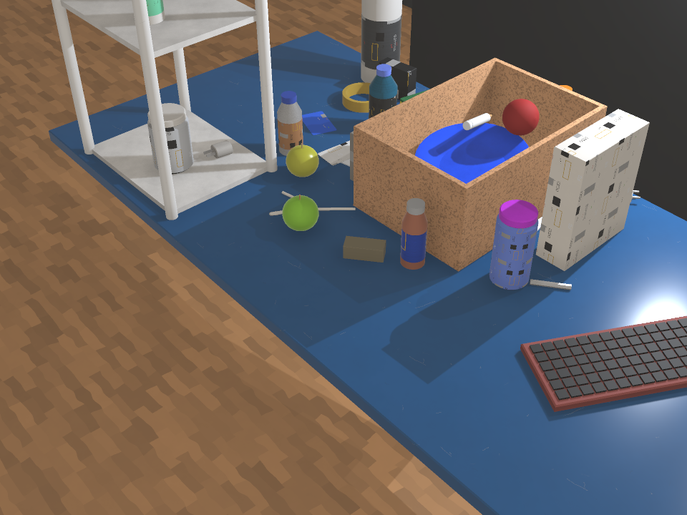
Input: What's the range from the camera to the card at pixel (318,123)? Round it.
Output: It's about 1.9 m away.
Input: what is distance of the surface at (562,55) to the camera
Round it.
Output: Roughly 2.1 m.
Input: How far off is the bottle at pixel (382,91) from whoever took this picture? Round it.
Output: About 1.8 m from the camera.
